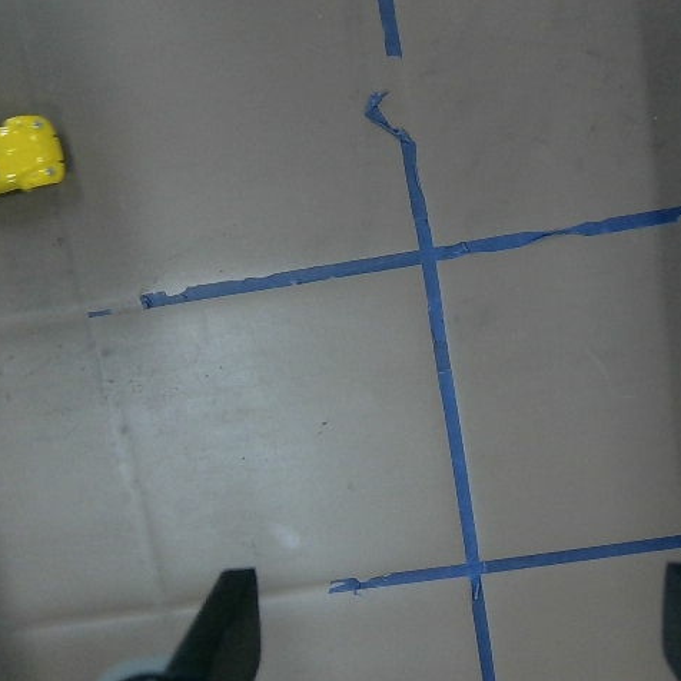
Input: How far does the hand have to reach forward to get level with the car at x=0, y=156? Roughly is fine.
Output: 30cm.
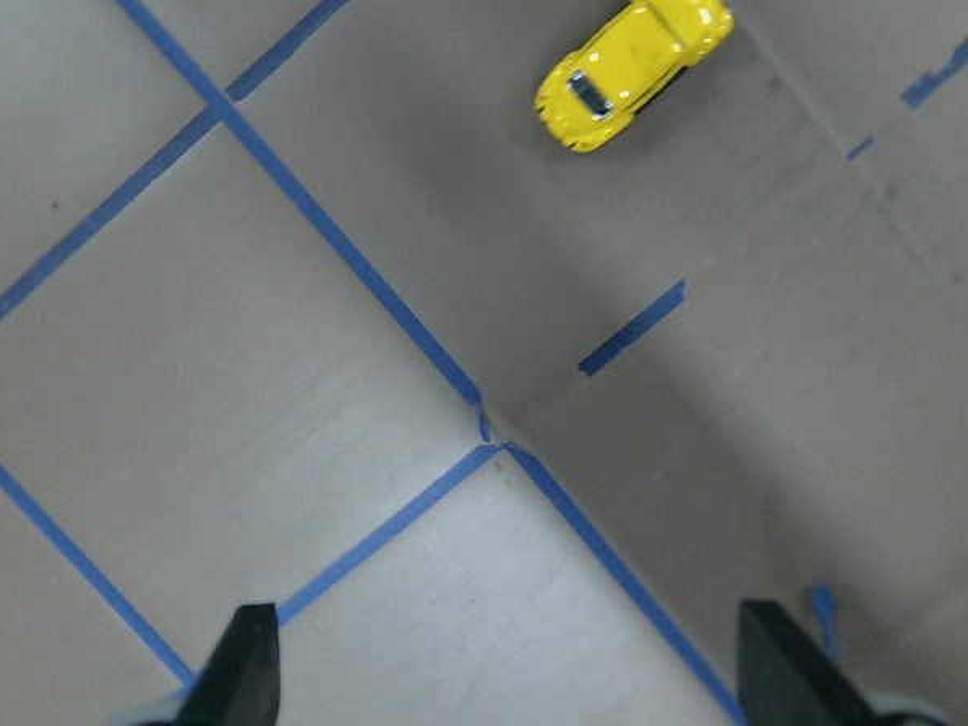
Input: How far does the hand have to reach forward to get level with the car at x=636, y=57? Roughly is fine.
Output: 24cm.
